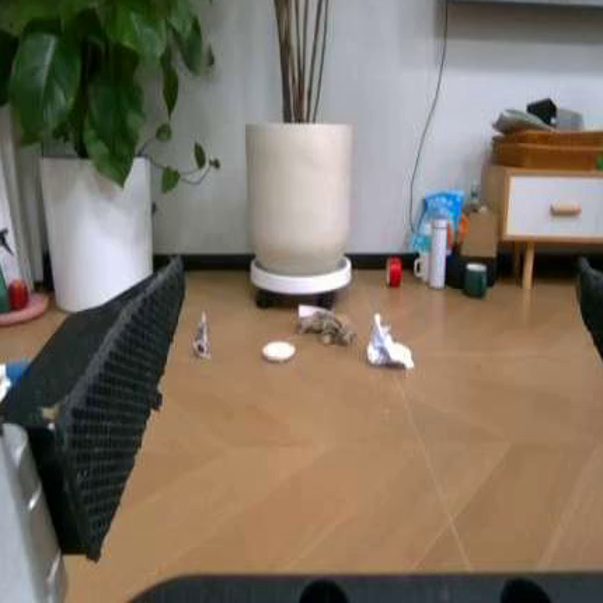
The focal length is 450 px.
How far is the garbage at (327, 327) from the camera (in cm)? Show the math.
True size: about 19.2 cm
Edge pixels: (299, 316), (354, 338)
Size in pixels = sqrt((354 - 299)^2 + (338 - 316)^2) = 59 px
Depth = focal length * true size / size in pixels = 450 * 19.2 / 59 = 146.4 cm
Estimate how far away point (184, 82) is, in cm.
193.7
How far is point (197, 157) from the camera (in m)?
1.638
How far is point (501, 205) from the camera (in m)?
1.803
